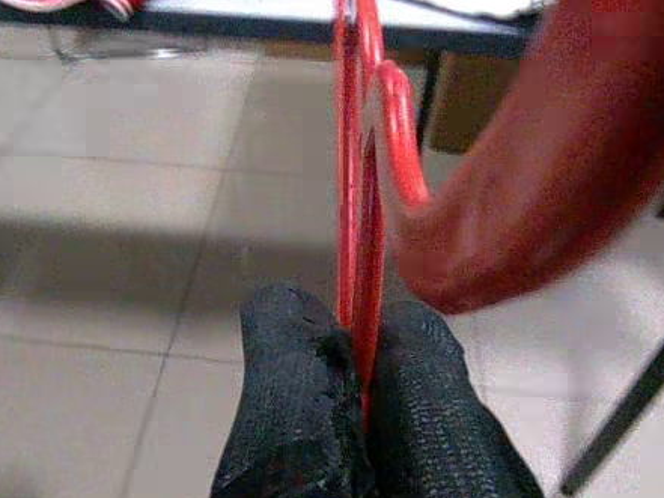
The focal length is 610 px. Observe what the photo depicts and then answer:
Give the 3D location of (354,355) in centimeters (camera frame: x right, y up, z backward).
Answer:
(0.3, -1.4, -7.9)

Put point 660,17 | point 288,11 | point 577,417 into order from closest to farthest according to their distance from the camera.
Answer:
point 660,17, point 288,11, point 577,417

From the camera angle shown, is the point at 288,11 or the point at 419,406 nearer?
the point at 419,406

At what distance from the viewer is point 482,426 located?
6.5 cm

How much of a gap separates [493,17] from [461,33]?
0.028 metres

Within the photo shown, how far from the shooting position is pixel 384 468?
62mm

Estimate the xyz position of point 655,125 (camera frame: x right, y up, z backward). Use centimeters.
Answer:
(2.5, 0.9, -4.8)

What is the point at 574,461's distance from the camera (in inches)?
37.27

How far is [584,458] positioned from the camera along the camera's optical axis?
2.849 ft

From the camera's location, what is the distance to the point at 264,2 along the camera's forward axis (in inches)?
15.93

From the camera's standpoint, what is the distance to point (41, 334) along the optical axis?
1.023 meters

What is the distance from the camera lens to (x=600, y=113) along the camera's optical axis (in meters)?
0.049

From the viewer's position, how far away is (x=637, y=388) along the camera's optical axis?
798mm

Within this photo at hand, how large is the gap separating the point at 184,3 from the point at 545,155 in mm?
391

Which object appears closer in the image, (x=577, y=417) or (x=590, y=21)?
(x=590, y=21)

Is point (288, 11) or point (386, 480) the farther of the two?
point (288, 11)

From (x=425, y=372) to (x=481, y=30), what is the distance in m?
0.370

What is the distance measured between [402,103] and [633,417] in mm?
864

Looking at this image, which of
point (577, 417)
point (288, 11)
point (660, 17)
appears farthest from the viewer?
point (577, 417)

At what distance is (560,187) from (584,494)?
0.993 metres

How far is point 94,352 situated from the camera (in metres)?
1.003

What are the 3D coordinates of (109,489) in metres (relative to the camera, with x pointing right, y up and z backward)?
(-0.326, -0.351, -0.851)

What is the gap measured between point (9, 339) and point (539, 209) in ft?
3.706
